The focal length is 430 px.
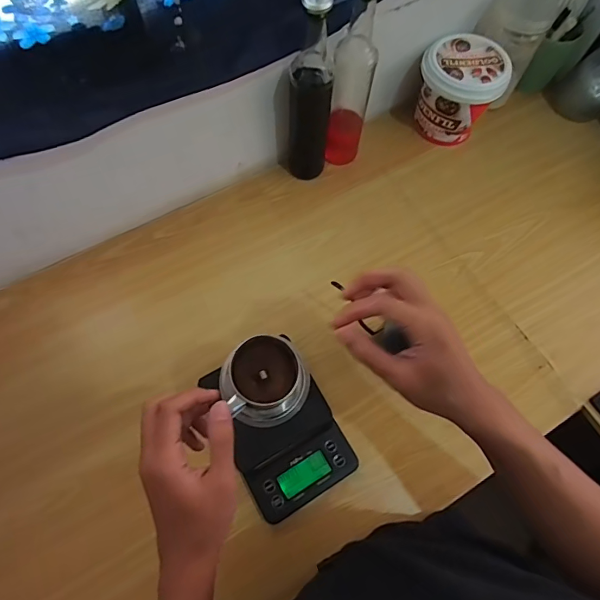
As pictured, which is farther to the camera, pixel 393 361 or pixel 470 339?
pixel 470 339

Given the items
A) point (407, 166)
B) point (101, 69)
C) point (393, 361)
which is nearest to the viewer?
point (393, 361)

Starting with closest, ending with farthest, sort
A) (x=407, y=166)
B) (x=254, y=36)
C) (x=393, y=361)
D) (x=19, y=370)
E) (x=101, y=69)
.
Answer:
(x=393, y=361) < (x=101, y=69) < (x=254, y=36) < (x=19, y=370) < (x=407, y=166)

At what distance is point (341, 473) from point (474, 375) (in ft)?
0.832

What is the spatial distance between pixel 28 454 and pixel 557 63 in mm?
1011

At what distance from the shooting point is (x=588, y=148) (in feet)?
2.339

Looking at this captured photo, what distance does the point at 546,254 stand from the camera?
2.193 feet

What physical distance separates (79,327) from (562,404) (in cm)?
66.2

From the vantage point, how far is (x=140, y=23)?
42.7 centimetres

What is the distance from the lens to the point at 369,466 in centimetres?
54.5

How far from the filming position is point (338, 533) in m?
0.511

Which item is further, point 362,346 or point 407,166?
point 407,166

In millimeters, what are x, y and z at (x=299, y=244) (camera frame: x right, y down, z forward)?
(-1, -87, 662)

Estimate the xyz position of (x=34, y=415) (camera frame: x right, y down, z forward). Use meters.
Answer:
(-0.342, 0.148, 0.556)

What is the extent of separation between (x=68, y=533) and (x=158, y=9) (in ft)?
1.972

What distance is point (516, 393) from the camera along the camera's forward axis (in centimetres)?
60.2

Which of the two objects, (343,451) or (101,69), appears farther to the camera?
(343,451)

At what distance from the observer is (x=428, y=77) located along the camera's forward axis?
0.646 metres

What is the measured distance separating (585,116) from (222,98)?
625mm

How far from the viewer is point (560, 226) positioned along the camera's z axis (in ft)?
2.237

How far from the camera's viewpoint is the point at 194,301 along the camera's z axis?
0.616 metres

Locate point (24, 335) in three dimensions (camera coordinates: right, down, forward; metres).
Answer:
(-0.380, 0.048, 0.587)

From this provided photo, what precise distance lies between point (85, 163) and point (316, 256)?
347 millimetres
